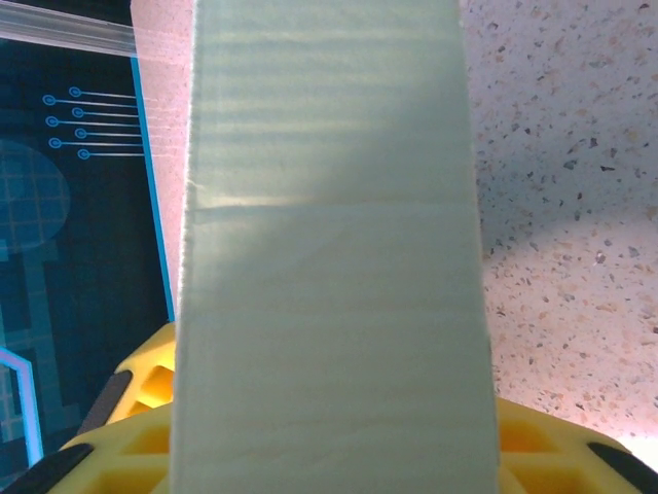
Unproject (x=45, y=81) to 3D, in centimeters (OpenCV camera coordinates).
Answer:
(-47.9, -28.5, 67.0)

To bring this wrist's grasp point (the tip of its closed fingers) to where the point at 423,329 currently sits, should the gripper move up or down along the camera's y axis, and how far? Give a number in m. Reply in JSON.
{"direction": "up", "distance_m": 0.023}

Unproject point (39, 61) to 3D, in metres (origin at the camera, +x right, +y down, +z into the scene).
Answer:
(-0.489, -0.319, 0.669)

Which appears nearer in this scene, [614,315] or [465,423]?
[465,423]

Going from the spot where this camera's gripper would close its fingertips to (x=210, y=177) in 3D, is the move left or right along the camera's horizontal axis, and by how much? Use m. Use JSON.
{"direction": "left", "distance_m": 0.020}

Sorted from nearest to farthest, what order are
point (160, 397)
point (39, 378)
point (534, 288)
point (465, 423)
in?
point (465, 423), point (160, 397), point (534, 288), point (39, 378)

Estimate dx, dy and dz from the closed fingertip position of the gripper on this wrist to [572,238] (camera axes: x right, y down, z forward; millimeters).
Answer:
(86, -39, 52)

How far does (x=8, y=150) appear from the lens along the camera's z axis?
630 mm

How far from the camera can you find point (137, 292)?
0.703 meters

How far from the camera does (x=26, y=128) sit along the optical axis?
646mm

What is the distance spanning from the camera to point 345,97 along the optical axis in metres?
0.064

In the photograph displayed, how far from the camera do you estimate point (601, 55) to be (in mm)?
131

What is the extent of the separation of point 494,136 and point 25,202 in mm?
724

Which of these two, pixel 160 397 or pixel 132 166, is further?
pixel 132 166

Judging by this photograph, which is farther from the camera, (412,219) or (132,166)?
(132,166)

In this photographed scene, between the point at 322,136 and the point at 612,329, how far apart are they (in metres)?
0.131

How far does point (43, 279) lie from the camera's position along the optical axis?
2.070 ft

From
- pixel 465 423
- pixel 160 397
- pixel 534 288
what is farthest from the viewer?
pixel 534 288

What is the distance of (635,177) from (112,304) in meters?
0.732

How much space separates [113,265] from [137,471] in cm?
71.9

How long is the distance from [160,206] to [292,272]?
2.120ft

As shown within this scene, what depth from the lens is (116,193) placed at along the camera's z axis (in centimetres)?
70.8

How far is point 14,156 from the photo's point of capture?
633 millimetres

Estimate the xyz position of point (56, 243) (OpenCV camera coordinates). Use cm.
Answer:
(-44.6, -1.3, 64.7)

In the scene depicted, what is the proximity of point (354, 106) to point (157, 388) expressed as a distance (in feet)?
0.384

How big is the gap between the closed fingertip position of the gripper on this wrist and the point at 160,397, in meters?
0.072

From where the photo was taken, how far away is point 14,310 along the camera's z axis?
60.6 centimetres
